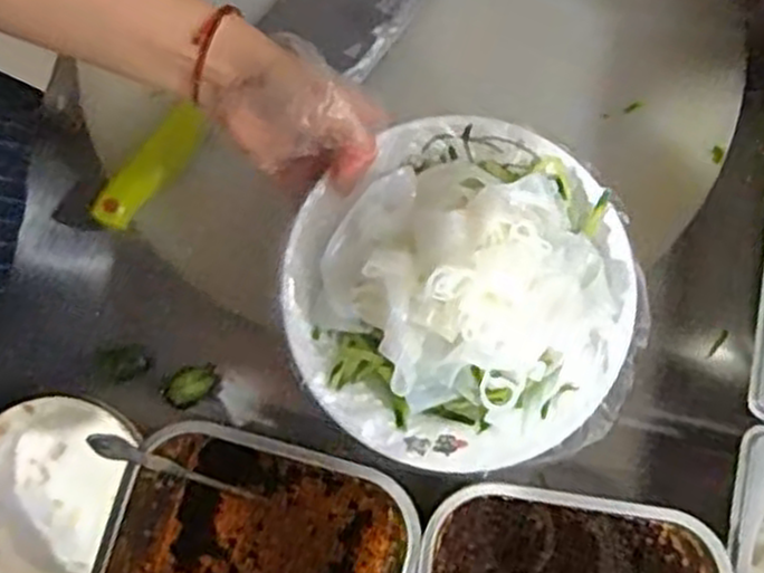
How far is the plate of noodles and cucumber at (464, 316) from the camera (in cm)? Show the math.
Opposite edges: (279, 298), (648, 300)
Real size ≈ 19.3 cm
Size in the image = √((648 - 279)² + (300 - 298)²) = 369 px
Focal length ≈ 850 px
Distance from the camera = focal length × real size / size in the image = 850 × 19.3 / 369 = 44.5 cm
